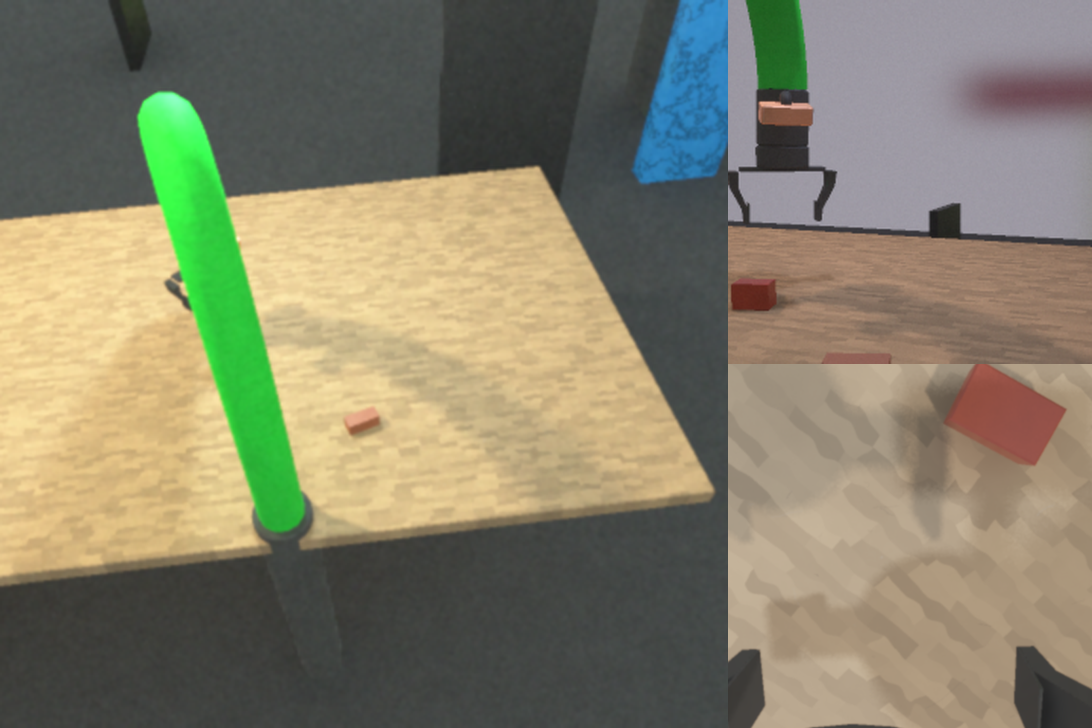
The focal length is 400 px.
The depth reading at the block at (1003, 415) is 18 centimetres.
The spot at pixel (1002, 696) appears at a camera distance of 25 centimetres.
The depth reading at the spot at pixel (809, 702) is 25 centimetres.
